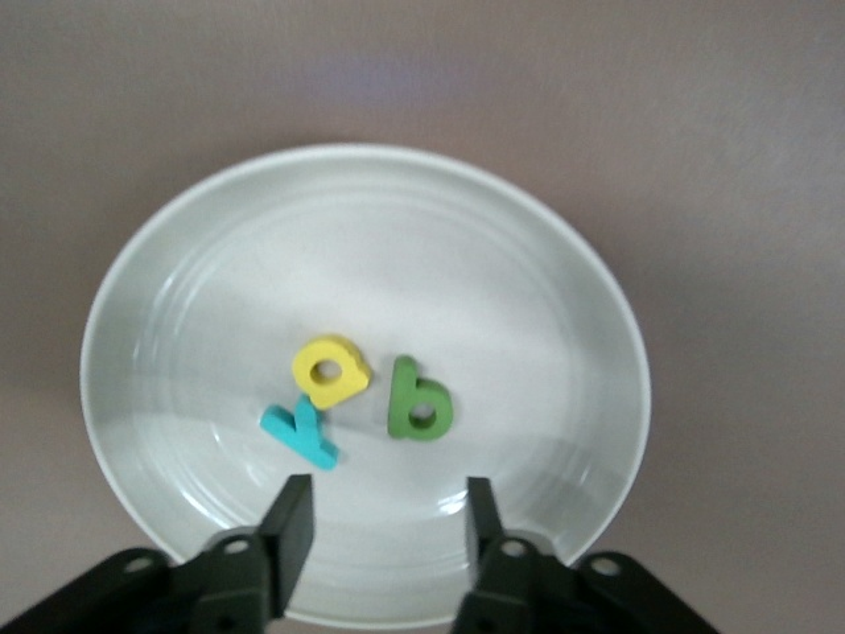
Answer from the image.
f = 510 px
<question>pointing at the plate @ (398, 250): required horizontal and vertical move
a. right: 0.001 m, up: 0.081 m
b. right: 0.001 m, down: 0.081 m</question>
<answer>a.</answer>
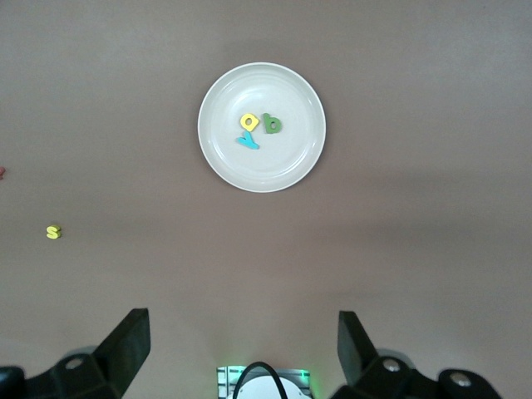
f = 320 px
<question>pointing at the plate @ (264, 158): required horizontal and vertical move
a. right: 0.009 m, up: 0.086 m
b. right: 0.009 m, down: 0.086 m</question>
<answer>a.</answer>
